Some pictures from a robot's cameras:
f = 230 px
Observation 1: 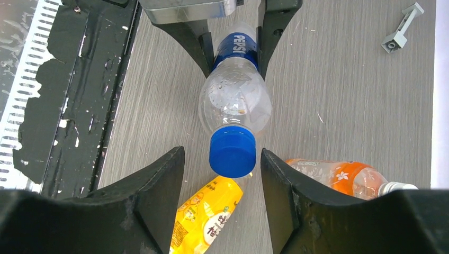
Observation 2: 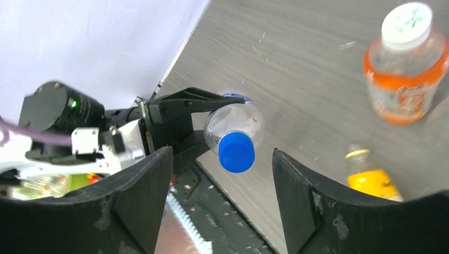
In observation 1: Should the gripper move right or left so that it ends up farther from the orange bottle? left
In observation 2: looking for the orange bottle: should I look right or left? right
